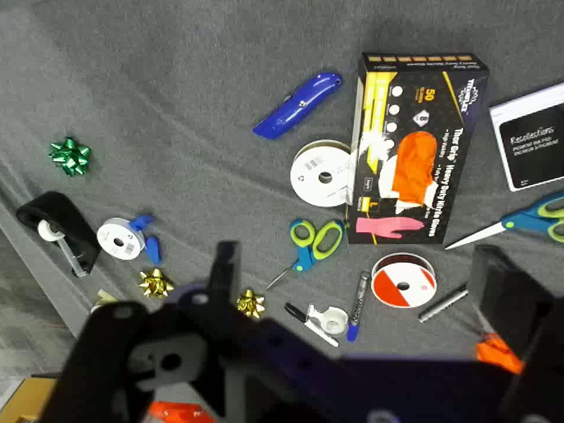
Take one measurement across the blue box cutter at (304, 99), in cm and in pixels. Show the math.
True size ≈ 13.5 cm
Edge pixels: (262, 137), (335, 73)
Apparent size = √((335 − 262)² + (137 − 73)²) = 97 px
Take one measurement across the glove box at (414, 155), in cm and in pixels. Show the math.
True size ≈ 24.8 cm
Edge pixels: (407, 243), (424, 54)
Apparent size = √((424 − 407)² + (243 − 54)²) = 190 px
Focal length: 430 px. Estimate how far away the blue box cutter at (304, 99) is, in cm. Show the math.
Distance = focal length × true size / apparent size = 430 × 13.5 / 97 = 59.8 cm
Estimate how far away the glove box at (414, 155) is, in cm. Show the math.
Distance = focal length × true size / apparent size = 430 × 24.8 / 190 = 56.1 cm
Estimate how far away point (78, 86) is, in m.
0.634
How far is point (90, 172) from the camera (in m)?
0.724
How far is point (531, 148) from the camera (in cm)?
54.7
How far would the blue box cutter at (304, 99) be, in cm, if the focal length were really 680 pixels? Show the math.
Distance = focal length × true size / apparent size = 680 × 13.5 / 97 = 94.6 cm
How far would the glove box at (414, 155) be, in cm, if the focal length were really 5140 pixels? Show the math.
Distance = focal length × true size / apparent size = 5140 × 24.8 / 190 = 670.9 cm
